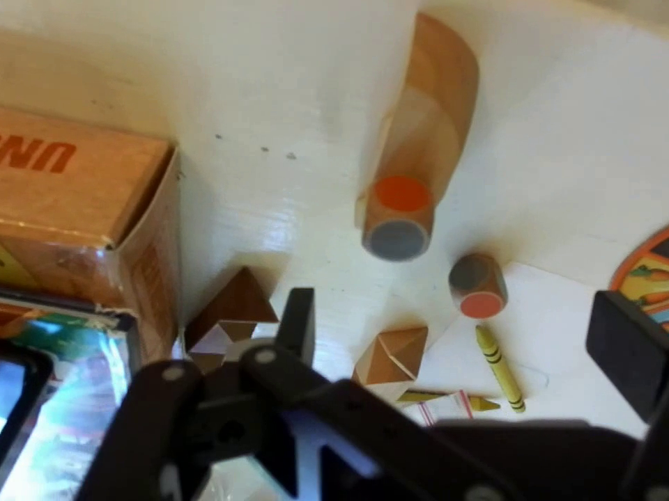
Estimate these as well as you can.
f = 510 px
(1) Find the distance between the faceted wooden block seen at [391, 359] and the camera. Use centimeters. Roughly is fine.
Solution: around 24 centimetres
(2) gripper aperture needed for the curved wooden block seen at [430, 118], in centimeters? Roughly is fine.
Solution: around 2 centimetres
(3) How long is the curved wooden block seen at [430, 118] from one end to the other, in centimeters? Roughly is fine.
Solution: around 7 centimetres
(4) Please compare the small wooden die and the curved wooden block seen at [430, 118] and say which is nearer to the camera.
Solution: the curved wooden block
